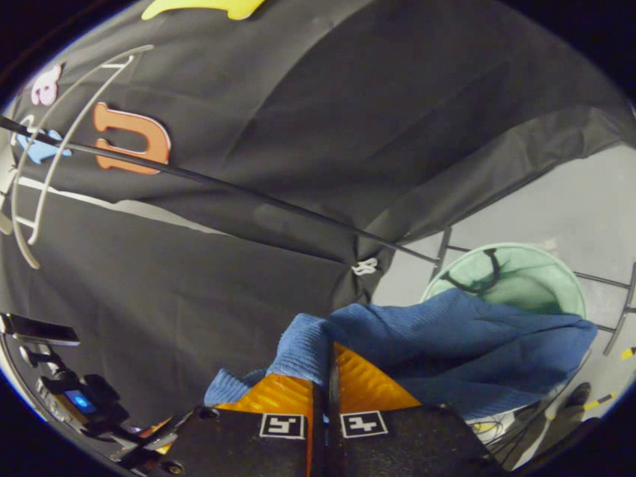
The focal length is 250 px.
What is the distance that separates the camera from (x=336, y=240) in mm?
1028

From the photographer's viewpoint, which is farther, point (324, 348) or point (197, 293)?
point (197, 293)

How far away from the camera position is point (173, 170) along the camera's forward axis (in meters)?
0.379

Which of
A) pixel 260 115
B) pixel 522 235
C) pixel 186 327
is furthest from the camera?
pixel 186 327

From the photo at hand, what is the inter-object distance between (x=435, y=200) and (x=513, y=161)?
1.214 ft

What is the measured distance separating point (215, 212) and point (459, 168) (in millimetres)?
882

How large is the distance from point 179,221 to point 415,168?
0.831 m

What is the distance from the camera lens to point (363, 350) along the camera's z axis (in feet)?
0.500

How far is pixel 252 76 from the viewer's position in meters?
0.388

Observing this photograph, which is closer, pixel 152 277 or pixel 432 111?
pixel 432 111

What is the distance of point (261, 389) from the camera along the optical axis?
0.079 m

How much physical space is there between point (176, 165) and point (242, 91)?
313 mm

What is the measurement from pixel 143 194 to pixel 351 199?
2.432ft

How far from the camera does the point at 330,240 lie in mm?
1014

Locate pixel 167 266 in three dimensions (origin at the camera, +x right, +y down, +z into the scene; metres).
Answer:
(-0.502, 0.097, 0.692)

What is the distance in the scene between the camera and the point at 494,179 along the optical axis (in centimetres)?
68.3

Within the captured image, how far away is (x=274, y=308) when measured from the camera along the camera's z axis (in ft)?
3.122

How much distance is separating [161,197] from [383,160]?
0.748m

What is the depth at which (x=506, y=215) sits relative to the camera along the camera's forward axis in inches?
26.92

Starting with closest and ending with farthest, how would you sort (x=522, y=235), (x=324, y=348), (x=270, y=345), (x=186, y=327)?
(x=324, y=348) < (x=522, y=235) < (x=186, y=327) < (x=270, y=345)

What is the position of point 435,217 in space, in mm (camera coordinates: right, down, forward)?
(456, -98, 858)

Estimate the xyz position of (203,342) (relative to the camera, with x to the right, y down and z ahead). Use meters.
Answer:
(-0.469, 0.472, 0.822)

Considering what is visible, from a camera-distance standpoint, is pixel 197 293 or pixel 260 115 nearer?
pixel 260 115
